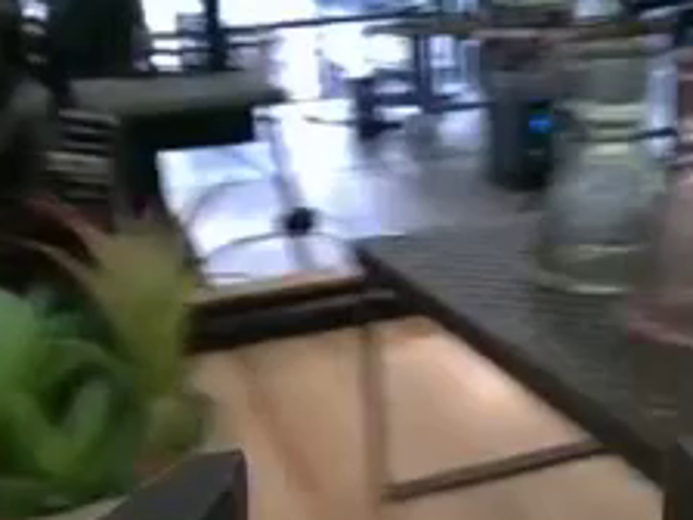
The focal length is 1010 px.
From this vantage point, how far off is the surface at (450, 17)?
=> 542.0 centimeters
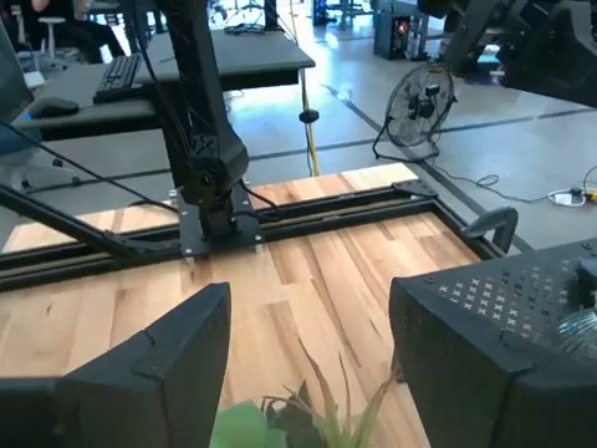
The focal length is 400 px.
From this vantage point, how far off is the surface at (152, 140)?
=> 298.3 centimeters
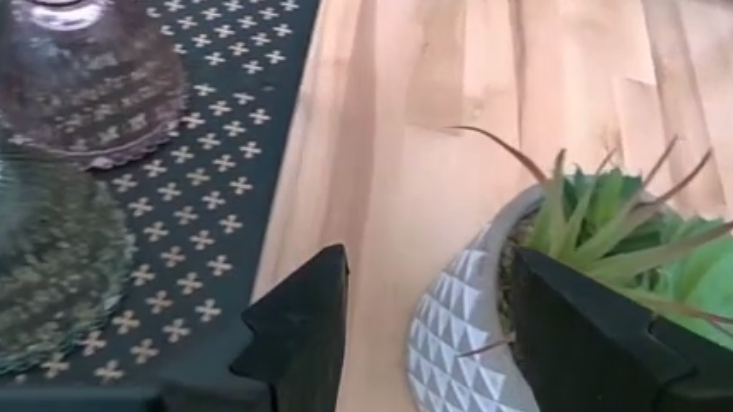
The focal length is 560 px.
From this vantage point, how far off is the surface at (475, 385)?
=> 24.0 centimeters
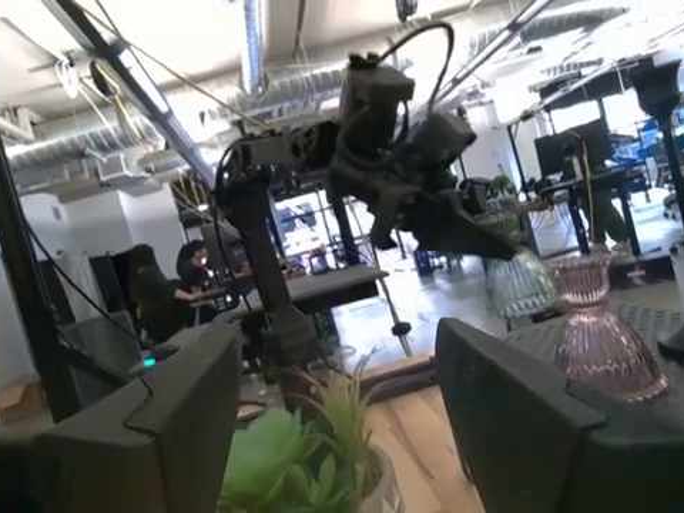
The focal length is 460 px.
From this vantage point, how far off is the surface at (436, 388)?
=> 75.5 centimeters
